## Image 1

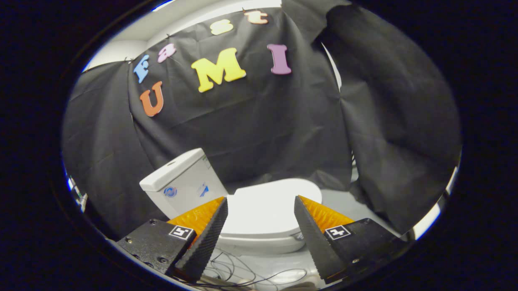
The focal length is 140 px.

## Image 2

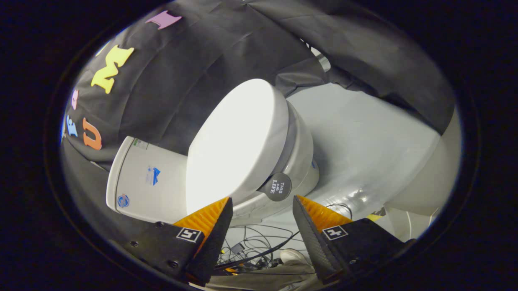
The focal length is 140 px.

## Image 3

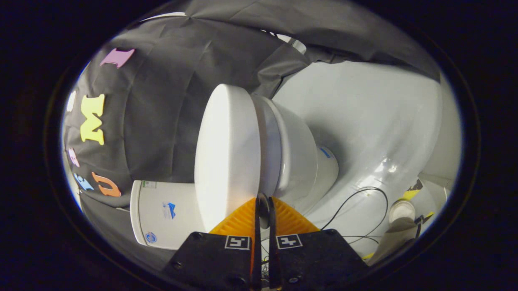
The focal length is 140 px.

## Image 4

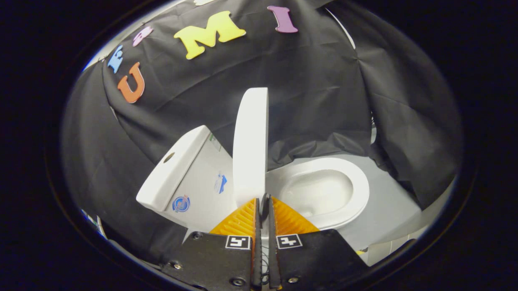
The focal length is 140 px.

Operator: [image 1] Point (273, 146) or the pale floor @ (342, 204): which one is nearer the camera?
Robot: the pale floor @ (342, 204)
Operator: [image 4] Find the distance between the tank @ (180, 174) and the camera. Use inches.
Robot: Looks like 11.3 inches.
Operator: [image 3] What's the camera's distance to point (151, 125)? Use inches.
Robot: It's roughly 26.8 inches from the lens.
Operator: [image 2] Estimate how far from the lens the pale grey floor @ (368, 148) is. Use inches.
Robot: I'd say 15.5 inches.
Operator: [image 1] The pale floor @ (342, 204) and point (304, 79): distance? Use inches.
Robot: Just about 43.3 inches.
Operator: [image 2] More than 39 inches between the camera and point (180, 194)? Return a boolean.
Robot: false
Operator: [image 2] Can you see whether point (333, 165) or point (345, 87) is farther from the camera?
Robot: Point (345, 87) lies farther out.
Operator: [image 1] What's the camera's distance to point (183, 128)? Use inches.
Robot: 41.5 inches or so.
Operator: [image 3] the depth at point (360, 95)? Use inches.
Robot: Roughly 14.4 inches from the viewpoint.
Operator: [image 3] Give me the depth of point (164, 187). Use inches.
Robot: Somewhere near 17.6 inches.
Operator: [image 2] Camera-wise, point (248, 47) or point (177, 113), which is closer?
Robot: That would be point (248, 47).
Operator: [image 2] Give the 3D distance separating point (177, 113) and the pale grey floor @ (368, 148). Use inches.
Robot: Around 45.5 inches, point to point.
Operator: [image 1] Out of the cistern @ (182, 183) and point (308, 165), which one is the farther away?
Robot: Point (308, 165) is deeper.
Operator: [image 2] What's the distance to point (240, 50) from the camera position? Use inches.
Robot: Estimated at 26.9 inches.
